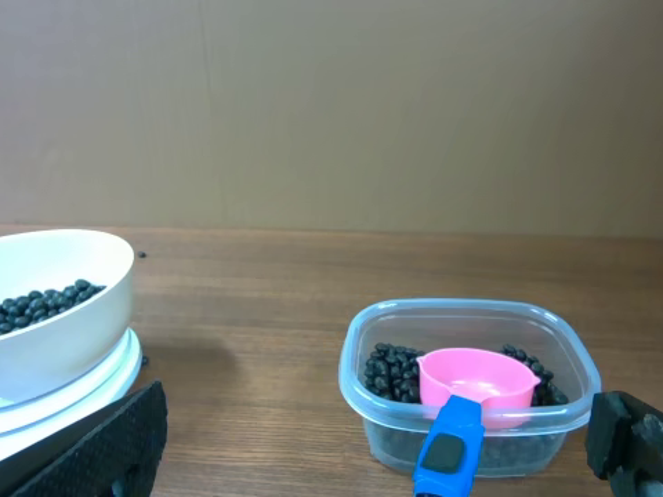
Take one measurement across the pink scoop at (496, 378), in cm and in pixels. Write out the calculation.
True span ≈ 7.4 cm
Endpoints: (421, 375), (539, 381)
Span in pixels = √((539 − 421)² + (381 − 375)²) = 118 px
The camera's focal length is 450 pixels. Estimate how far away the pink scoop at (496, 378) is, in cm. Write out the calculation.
Depth = focal length × true span ÷ span in pixels = 450 × 7.4 ÷ 118 = 28.2 cm
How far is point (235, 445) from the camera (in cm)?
31.1
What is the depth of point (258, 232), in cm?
63.4
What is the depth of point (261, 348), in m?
0.405
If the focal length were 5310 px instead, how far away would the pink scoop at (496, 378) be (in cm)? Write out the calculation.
Depth = focal length × true span ÷ span in pixels = 5310 × 7.4 ÷ 118 = 333.0 cm
